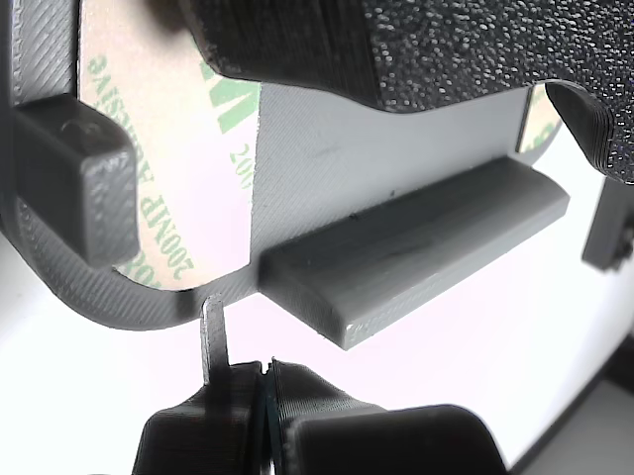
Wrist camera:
Prompt: Is the liner at 158,148 nearer the camera than the raised grey bar at 416,248, or is it the reverse?
Response: liner

Prompt: Pick the nearer of the spot at 447,161 and the black fixture at 447,50.
Response: black fixture at 447,50

Prompt: does the camera sit more than 20 cm from the spot at 323,124
(Y/N)
Response: N.

